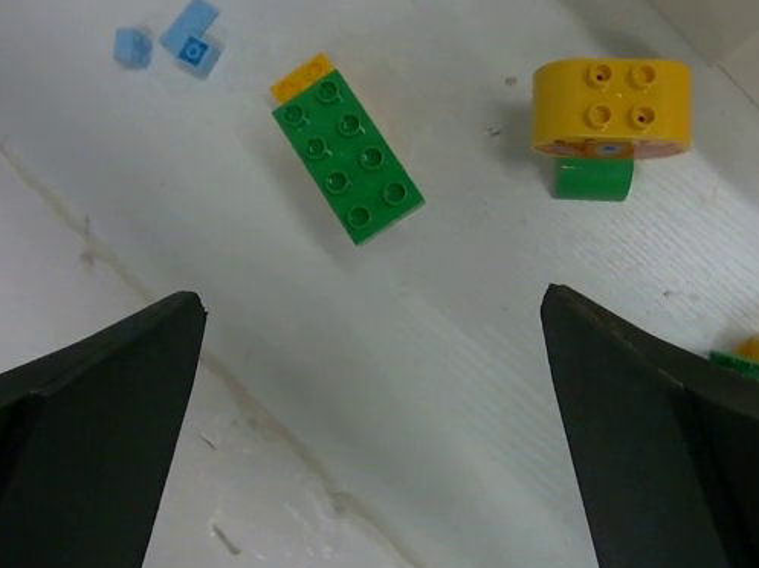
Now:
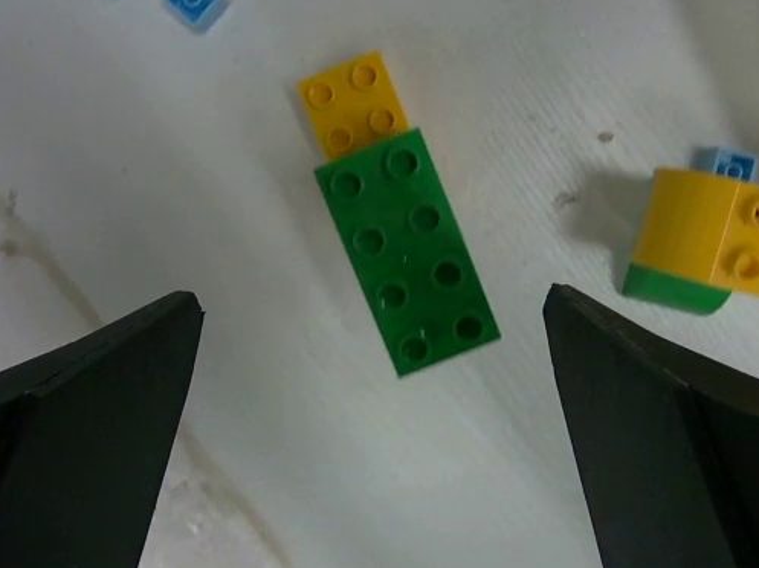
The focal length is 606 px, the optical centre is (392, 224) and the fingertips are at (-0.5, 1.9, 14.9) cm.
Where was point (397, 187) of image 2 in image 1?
[326, 107]
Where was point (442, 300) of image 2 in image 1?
[372, 177]
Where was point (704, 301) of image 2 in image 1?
[620, 184]
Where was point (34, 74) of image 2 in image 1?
[94, 130]
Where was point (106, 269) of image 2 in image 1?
[157, 260]
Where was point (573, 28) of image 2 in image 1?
[467, 10]
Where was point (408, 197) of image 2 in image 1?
[335, 112]
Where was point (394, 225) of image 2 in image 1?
[329, 132]
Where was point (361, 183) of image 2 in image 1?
[302, 110]
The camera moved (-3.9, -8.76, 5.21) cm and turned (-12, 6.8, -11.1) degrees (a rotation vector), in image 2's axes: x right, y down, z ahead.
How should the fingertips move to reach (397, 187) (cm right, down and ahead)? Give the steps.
Match in image 1: (326, 107)
Lens distortion: small
Corrected for the turn = (326, 107) rotated by (12, -6.8, 11.1) degrees = (284, -54)
Parallax in y = -54 - 187 = -241 px
Pixels from centre = -54 - 224 = -278 px
Depth = (focal length · move down - pixels from centre · move ahead) / parallax = (606 · (-8.76) - (-278) · 5.21) / (-241) = (-5308.56 - (-1448.38)) / (-241) = -3860.18 / (-241) = 16.0 cm
Right of the camera = (x - centre x) · depth / focal length = (397 - 392) · 16.0 / 606 = 0.1 cm
Down from the camera = (y - centre y) · depth / focal length = (187 - 224) · 16.0 / 606 = -1.0 cm
Offset = (right, down, depth) - fingertips = (0.1, -1.0, 16.0) - (-0.5, 1.9, 14.9) = (0.6, -2.9, 1.1) cm
Is that point where the fingertips would close? no
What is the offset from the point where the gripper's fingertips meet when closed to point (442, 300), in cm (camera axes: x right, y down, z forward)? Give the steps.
Match in image 1: (372, 177)
Lens distortion: small
Corrected for the turn = (372, 177) rotated by (12, -6.8, 11.1) degrees = (320, 34)
Parallax in y = 34 - 300 = -266 px
Pixels from centre = 34 - 224 = -190 px
Depth = (focal length · move down - pixels from centre · move ahead) / parallax = (606 · (-8.76) - (-190) · 5.21) / (-266) = (-5308.56 - (-989.9)) / (-266) = -4318.66 / (-266) = 16.2 cm
Right of the camera = (x - centre x) · depth / focal length = (442 - 392) · 16.2 / 606 = 1.3 cm
Down from the camera = (y - centre y) · depth / focal length = (300 - 224) · 16.2 / 606 = 2.0 cm
Offset = (right, down, depth) - fingertips = (1.3, 2.0, 16.2) - (-0.5, 1.9, 14.9) = (1.8, 0.1, 1.3) cm
Is that point where the fingertips would close? maybe
